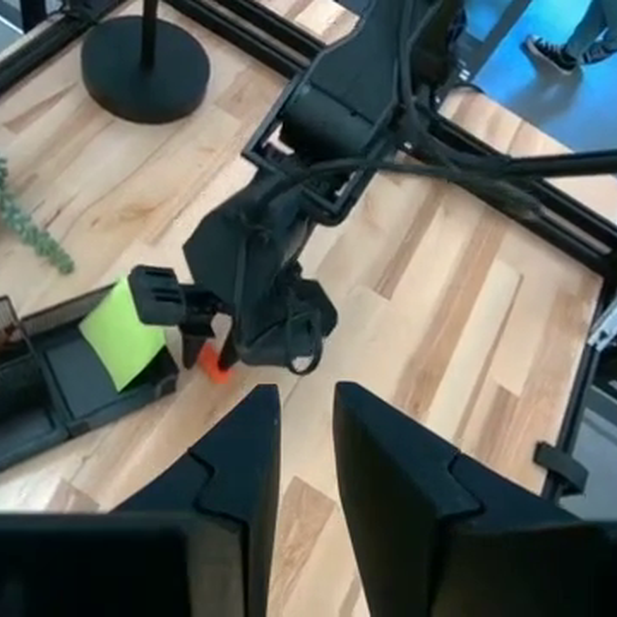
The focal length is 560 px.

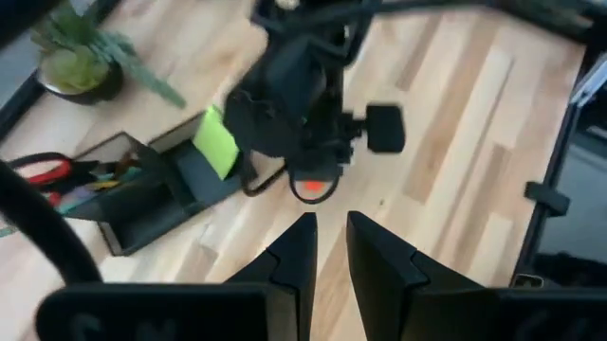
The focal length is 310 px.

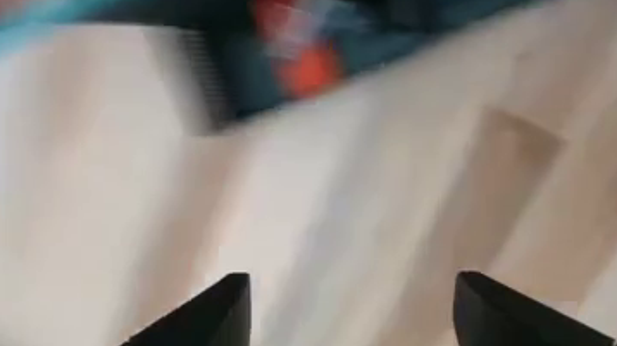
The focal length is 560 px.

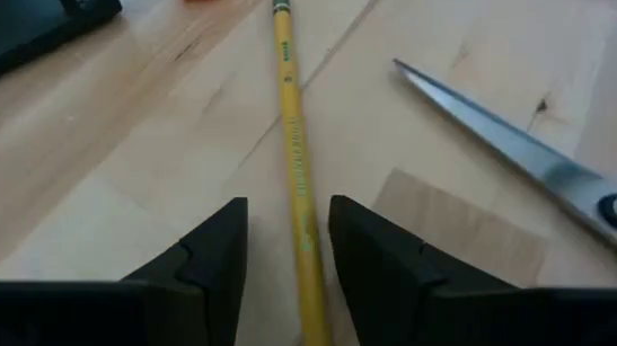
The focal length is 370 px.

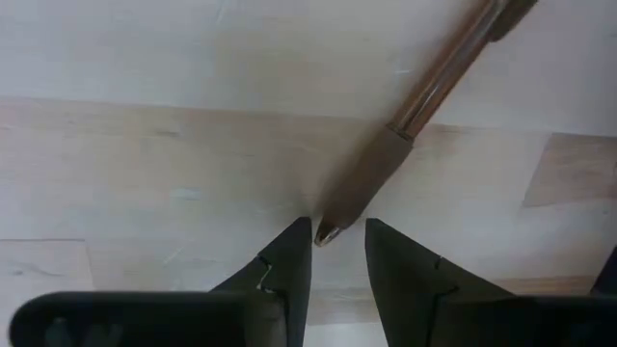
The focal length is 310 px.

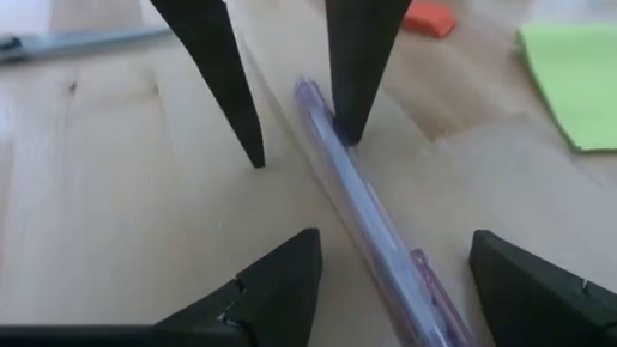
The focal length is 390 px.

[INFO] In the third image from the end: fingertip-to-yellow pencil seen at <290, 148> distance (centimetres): 2.3
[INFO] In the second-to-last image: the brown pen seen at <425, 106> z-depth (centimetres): 10.0
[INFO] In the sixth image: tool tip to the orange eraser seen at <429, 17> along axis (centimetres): 12.5
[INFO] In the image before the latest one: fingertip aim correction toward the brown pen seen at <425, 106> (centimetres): 2.6 to the right; 4.1 up
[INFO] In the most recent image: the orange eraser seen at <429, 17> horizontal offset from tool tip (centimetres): 2.5 to the right
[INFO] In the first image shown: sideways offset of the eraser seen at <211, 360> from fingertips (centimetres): 5.8 to the left
